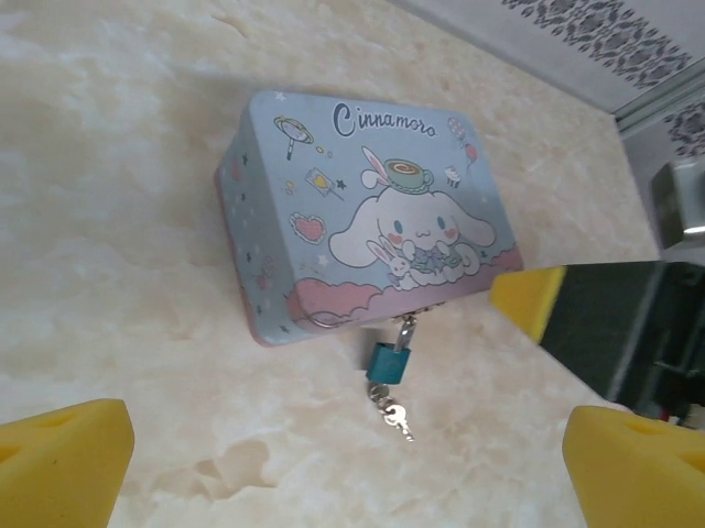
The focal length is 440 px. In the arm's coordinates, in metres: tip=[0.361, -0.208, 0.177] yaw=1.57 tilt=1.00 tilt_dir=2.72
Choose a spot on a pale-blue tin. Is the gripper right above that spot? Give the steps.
Pale-blue tin: pixel (364, 209)
Going straight down, the gripper lands at: (177, 442)
Gap right in the picture ≈ 0.061 m
Gap up in the picture ≈ 0.117 m
Picture right, in the arm's axes = (cos(yaw), sin(yaw)) = (cos(1.57), sin(1.57)) = (0.001, 1.000)
Picture up, in the arm's axes = (-sin(yaw), cos(yaw)) = (-1.000, 0.001)
Move = gap right × picture right + gap up × picture up = 0.061 × (0.001, 1.000) + 0.117 × (-1.000, 0.001) = (-0.117, 0.061) m
New position = tip + move = (0.361, -0.208) + (-0.117, 0.061) = (0.244, -0.147) m
Distance to move = √((-0.117)² + 0.061²) = 0.132 m
Lined up (within 0.02 m)? 0.132 ≥ 0.02, so no
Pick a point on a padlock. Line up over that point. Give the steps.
Padlock: pixel (388, 361)
Going straight down, the gripper lands at: (177, 442)
Gap right in the picture ≈ 0.117 m
Gap up in the picture ≈ 0.051 m
Picture right, in the arm's axes = (cos(yaw), sin(yaw)) = (cos(1.57), sin(1.57)) = (0.001, 1.000)
Picture up, in the arm's axes = (-sin(yaw), cos(yaw)) = (-1.000, 0.001)
Move = gap right × picture right + gap up × picture up = 0.117 × (0.001, 1.000) + 0.051 × (-1.000, 0.001) = (-0.051, 0.117) m
New position = tip + move = (0.361, -0.208) + (-0.051, 0.117) = (0.310, -0.091) m
Distance to move = √((-0.051)² + 0.117²) = 0.128 m
Already lined up (within 0.02 m)? 0.128 ≥ 0.02, so no
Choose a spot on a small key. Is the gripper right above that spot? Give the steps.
Small key: pixel (398, 418)
Going straight down, the gripper lands at: (177, 442)
Gap right in the picture ≈ 0.140 m
Gap up in the picture ≈ 0.019 m
Picture right, in the arm's axes = (cos(yaw), sin(yaw)) = (cos(1.57), sin(1.57)) = (0.001, 1.000)
Picture up, in the arm's axes = (-sin(yaw), cos(yaw)) = (-1.000, 0.001)
Move = gap right × picture right + gap up × picture up = 0.140 × (0.001, 1.000) + 0.019 × (-1.000, 0.001) = (-0.019, 0.140) m
New position = tip + move = (0.361, -0.208) + (-0.019, 0.140) = (0.342, -0.068) m
Distance to move = √((-0.019)² + 0.140²) = 0.141 m
Lined up (within 0.02 m)? 0.141 ≥ 0.02, so no
